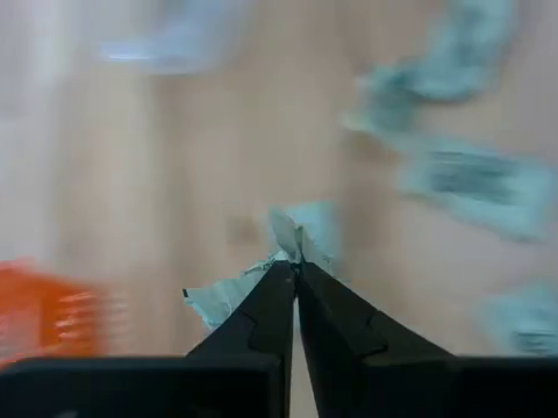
The depth offset of the spot at [142, 37] relative to the spot at [486, 260] is 0.101m.
By my estimate, the spot at [185, 170] is 0.226m from the camera.
Between the spot at [283, 30] and the spot at [521, 292], the lens is nearest to the spot at [521, 292].
The spot at [551, 314] has a depth from the camera of 0.148m.
The photo places the spot at [534, 129] at a depth of 0.166m.
The estimated distance from the spot at [521, 292] to the spot at [486, 260] is 0.017m.
